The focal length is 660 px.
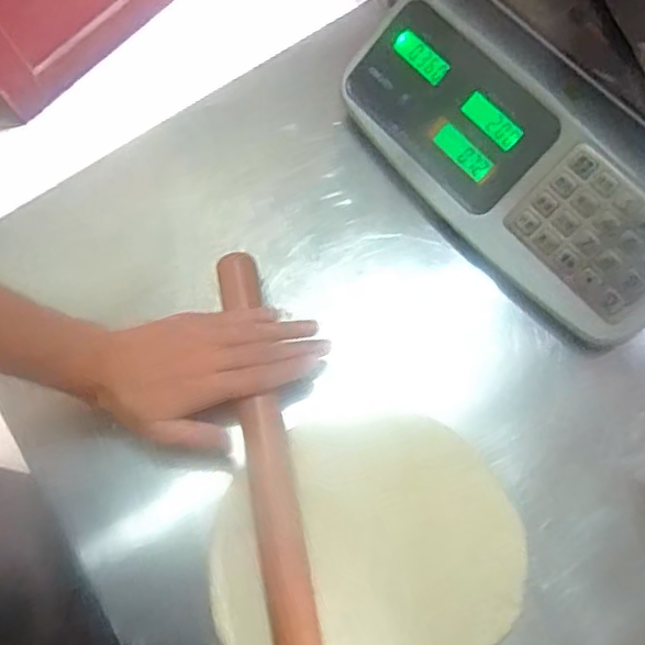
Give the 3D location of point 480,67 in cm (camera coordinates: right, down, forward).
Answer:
(12.7, -20.5, 51.7)

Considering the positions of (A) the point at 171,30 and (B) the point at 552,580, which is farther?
(A) the point at 171,30

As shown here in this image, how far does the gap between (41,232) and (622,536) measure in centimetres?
53.8

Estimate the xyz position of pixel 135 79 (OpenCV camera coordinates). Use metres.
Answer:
(-0.448, -0.584, 1.576)

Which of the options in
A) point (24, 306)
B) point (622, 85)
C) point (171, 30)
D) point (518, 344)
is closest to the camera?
point (24, 306)

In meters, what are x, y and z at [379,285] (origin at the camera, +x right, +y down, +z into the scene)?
(0.049, -0.032, 0.557)

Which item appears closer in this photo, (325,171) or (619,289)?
(619,289)

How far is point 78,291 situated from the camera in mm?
560

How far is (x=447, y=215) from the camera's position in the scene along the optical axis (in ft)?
1.776

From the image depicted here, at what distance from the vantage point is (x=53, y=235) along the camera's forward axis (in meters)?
0.583

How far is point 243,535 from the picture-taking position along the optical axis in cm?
49.2

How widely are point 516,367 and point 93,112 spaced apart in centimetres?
136.1

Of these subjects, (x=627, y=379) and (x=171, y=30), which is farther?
(x=171, y=30)

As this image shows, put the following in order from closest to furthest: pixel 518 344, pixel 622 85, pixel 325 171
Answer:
1. pixel 622 85
2. pixel 518 344
3. pixel 325 171

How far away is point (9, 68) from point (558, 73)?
1.338 meters

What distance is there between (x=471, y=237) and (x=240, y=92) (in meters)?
0.262

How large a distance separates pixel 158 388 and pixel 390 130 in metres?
0.283

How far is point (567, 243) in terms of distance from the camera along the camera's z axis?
0.498m

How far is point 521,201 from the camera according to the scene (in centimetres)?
50.7

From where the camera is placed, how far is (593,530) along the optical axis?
1.619 feet

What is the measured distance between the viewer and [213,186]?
594 millimetres

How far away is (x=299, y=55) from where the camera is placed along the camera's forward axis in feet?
2.026

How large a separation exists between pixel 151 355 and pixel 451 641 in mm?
291
